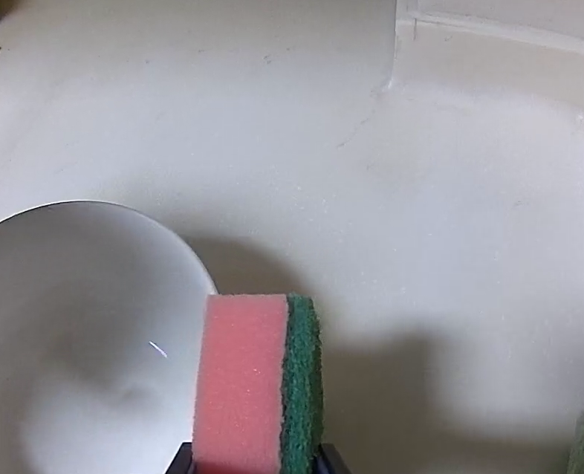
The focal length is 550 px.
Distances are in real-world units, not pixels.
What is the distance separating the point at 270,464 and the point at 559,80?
1.088ft

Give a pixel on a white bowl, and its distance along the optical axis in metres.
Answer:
(52, 350), 0.256 metres

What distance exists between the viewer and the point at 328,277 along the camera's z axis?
29.7 centimetres

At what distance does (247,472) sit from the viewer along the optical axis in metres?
0.121

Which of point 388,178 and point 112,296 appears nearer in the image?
point 112,296

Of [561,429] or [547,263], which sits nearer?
[561,429]

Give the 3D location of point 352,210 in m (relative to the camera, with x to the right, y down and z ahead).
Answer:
(0.035, -0.016, 0.322)

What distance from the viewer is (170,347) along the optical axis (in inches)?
10.00

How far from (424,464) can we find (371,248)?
12.1 cm

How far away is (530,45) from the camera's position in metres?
0.327

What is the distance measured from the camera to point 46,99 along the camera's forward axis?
0.406 m

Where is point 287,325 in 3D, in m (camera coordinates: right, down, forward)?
(-0.001, 0.023, 0.142)

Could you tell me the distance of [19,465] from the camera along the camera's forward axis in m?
0.234

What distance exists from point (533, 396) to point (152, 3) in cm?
43.9

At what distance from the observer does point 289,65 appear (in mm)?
400

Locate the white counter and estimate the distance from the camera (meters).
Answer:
(275,142), 0.355 meters

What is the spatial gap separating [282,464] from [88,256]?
163 mm

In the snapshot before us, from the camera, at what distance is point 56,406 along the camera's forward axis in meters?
0.251

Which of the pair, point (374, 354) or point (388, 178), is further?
point (388, 178)
